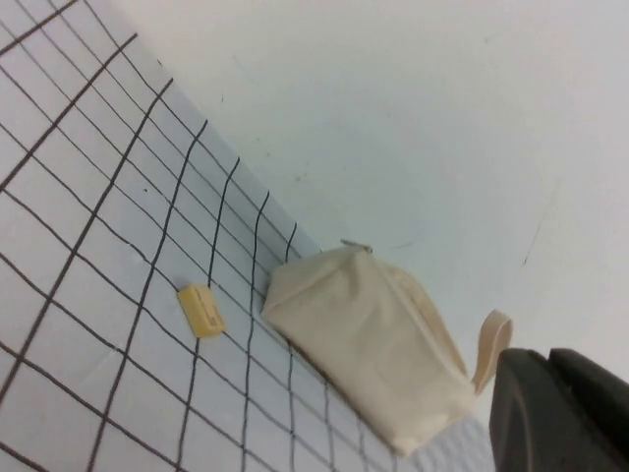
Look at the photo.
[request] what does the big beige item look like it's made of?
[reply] It looks like a canvas-type fabric.
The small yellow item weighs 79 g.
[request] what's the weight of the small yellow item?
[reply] It weighs 79 g.
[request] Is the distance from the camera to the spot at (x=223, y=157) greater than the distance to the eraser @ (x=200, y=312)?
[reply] Yes
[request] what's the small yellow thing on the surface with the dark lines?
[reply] It's a small rectangular block, though I can't tell exactly what it's for.
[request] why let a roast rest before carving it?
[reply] Resting helps the meat hold on to its juices when you cut it.
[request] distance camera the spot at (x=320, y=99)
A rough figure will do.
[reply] About 59 cm
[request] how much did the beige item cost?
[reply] I can't tell its price from a photo.
